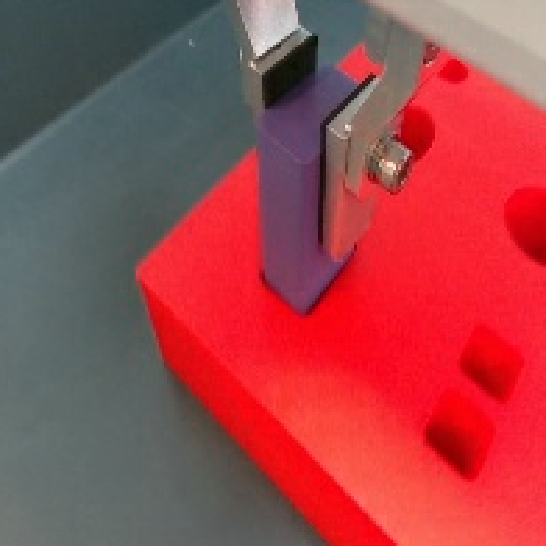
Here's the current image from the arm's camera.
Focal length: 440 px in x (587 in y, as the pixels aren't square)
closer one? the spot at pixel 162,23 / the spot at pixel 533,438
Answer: The spot at pixel 533,438
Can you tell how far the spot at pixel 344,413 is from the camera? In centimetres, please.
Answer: Around 13.5 centimeters
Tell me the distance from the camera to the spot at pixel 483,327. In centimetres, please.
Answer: Around 15.0 centimeters
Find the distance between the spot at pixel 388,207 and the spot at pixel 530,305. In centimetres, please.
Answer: Around 6.0 centimeters
